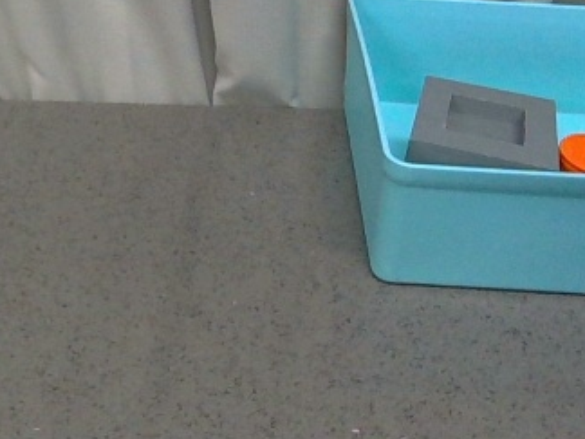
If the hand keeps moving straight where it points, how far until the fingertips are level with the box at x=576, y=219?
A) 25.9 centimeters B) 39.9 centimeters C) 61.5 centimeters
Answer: A
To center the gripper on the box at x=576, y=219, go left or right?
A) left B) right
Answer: B
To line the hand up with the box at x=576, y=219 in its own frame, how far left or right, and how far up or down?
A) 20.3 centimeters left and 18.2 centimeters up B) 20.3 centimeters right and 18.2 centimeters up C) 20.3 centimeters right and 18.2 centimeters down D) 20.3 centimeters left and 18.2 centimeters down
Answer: C
